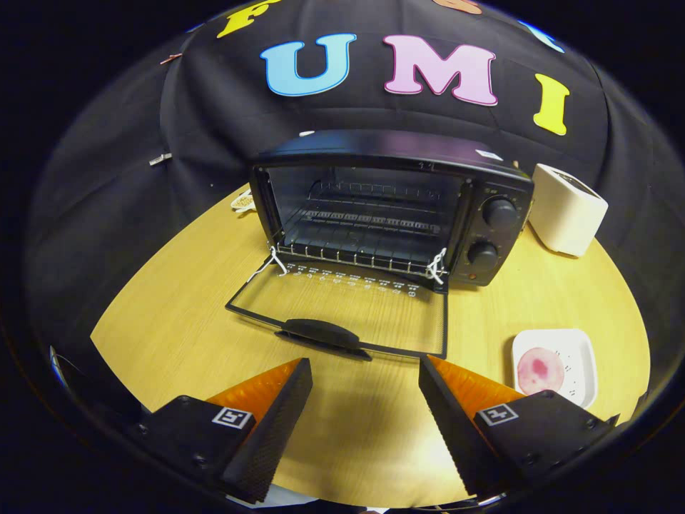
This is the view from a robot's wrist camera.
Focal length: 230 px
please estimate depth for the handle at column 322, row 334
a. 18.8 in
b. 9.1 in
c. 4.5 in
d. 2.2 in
b. 9.1 in
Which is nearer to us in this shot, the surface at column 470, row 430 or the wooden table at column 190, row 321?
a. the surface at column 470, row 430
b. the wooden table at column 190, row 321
a. the surface at column 470, row 430
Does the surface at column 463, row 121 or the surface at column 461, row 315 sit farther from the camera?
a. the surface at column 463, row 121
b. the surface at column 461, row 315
a. the surface at column 463, row 121
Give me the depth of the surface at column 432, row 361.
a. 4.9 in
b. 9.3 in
a. 4.9 in
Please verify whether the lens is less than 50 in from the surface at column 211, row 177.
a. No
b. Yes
b. Yes
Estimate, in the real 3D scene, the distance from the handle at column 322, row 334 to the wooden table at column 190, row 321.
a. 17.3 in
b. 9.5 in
b. 9.5 in
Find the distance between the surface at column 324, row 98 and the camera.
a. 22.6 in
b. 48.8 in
a. 22.6 in
